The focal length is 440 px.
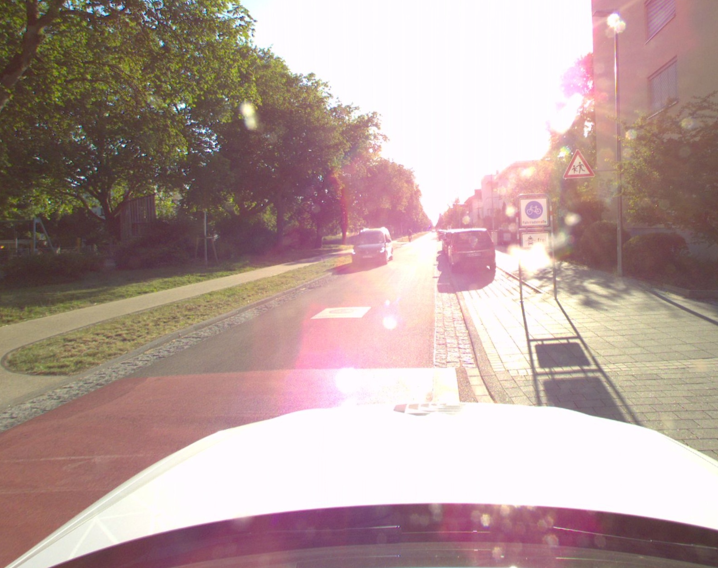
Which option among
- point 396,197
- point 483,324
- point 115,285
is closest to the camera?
point 483,324

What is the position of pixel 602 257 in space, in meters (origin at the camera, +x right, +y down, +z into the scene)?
(8.24, -0.85, 13.91)

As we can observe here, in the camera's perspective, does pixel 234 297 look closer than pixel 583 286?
No

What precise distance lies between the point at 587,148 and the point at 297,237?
81.2 ft

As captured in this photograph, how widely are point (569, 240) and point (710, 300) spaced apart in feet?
40.9

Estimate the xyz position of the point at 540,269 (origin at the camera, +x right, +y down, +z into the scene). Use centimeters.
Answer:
(630, -48, 1461)

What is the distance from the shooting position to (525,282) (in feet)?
39.2

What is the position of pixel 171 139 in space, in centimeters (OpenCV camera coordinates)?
(-585, -457, 1476)

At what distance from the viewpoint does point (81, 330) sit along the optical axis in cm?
862

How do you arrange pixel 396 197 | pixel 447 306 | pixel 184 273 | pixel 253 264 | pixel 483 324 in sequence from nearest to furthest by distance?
1. pixel 483 324
2. pixel 447 306
3. pixel 184 273
4. pixel 253 264
5. pixel 396 197

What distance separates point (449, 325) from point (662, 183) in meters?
6.95

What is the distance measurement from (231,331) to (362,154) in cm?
3768

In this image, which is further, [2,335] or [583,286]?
[583,286]

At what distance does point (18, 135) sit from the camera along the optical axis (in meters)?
12.9

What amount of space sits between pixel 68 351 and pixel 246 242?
2187 centimetres

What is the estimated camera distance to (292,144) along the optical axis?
87.3ft

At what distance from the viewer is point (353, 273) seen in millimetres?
18557

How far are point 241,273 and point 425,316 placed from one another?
1252 cm

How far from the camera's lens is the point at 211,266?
2021cm

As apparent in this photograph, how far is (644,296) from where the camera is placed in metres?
8.26

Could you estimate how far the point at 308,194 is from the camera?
121ft

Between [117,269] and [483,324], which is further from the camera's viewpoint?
[117,269]

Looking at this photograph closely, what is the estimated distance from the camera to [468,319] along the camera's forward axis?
307 inches
